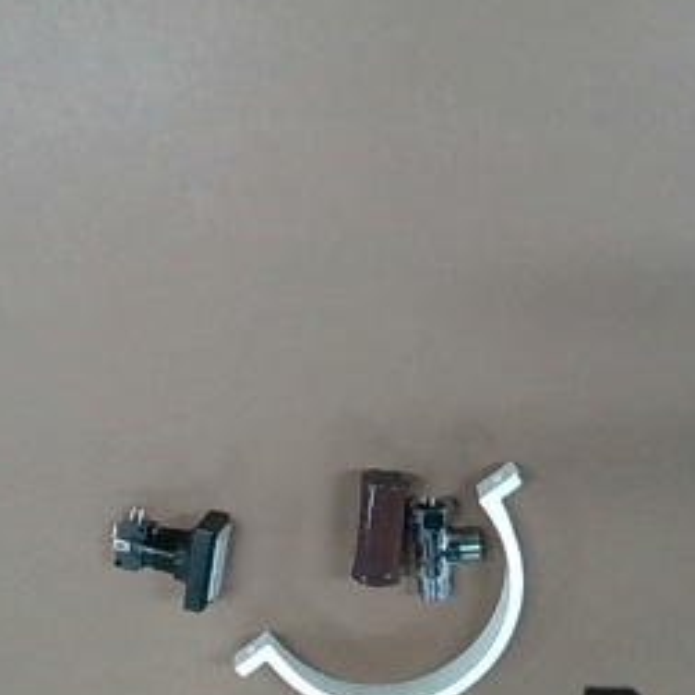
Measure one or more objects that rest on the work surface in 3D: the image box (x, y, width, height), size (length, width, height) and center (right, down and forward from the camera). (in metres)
dark brown cylinder: [352, 471, 58, 116], [0.061, 0.027, 0.024], [0.018, 0.100, 0.612] m
black metal fitting: [114, 509, 119, 103], [0.063, 0.050, 0.026], [-0.099, 0.120, 0.613] m
black metal fitting: [410, 498, 75, 106], [0.059, 0.038, 0.019], [0.057, 0.112, 0.618] m

